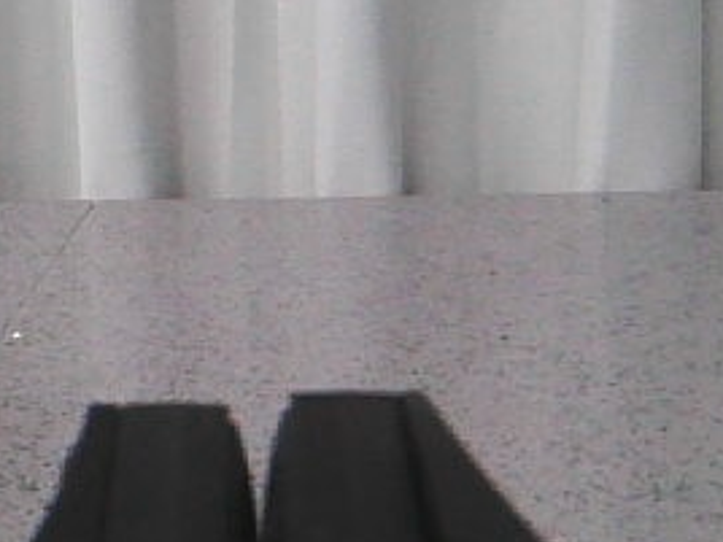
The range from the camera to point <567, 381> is 49 centimetres.
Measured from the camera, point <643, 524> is 40 centimetres away.
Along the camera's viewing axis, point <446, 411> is 47 centimetres out.
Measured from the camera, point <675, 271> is 61 centimetres away.
